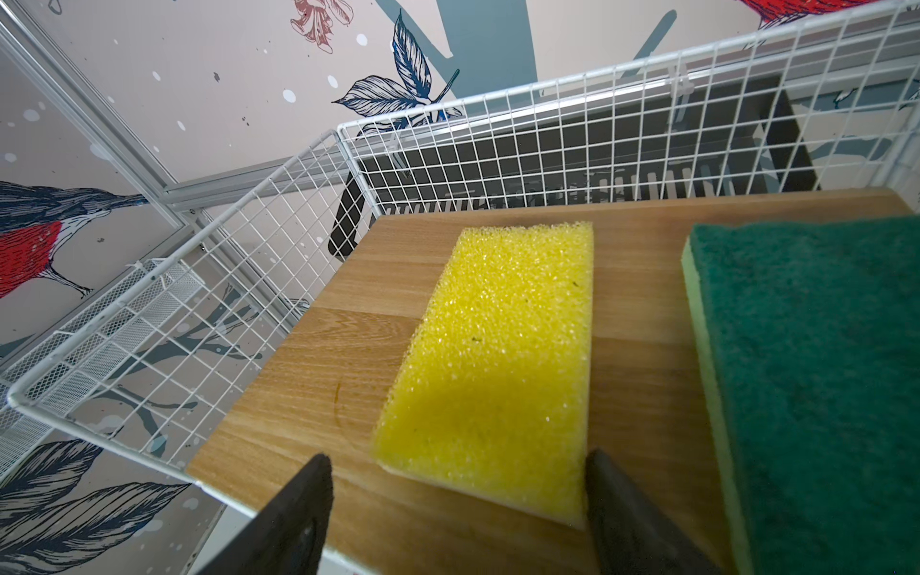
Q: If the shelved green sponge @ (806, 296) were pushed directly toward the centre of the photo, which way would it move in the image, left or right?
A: left
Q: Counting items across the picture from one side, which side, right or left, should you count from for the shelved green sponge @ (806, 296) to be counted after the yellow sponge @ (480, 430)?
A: left
